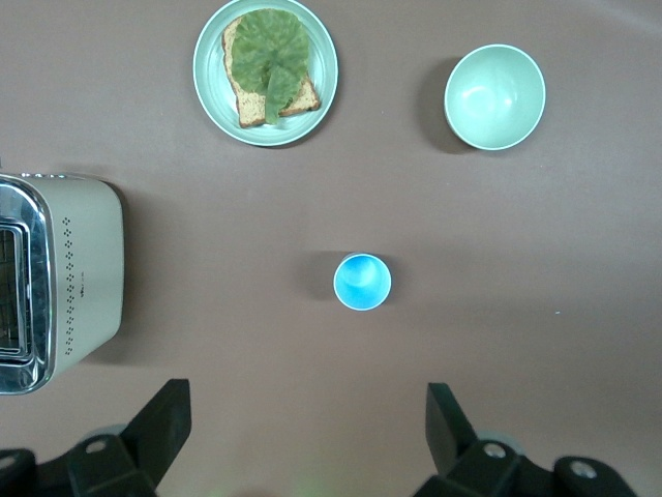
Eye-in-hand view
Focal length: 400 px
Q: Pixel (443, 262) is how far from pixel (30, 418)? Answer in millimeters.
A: 716 millimeters
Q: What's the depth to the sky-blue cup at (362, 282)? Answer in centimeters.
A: 61.1 centimeters
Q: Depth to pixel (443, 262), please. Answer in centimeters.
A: 62.1 centimeters
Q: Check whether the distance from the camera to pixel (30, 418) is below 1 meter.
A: yes
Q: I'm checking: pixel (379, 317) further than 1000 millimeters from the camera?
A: no
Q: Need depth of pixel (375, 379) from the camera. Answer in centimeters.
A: 65.1 centimeters
